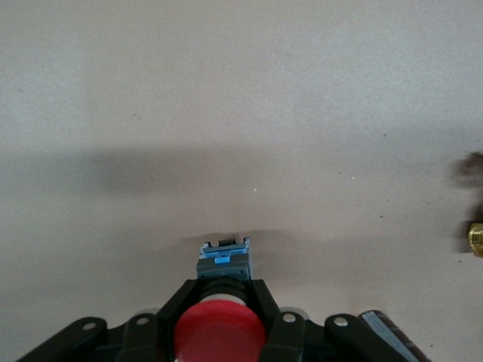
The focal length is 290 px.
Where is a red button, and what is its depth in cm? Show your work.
Pixel: (216, 331)
Edges: (174, 331), (264, 331)
Size in pixels = 264 − 174 = 90 px
True size ≈ 3.6 cm
Depth = focal length × true size ÷ size in pixels = 290 × 3.6 ÷ 90 = 11.6 cm
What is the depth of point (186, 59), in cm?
18.1
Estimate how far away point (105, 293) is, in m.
0.210
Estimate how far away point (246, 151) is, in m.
0.194
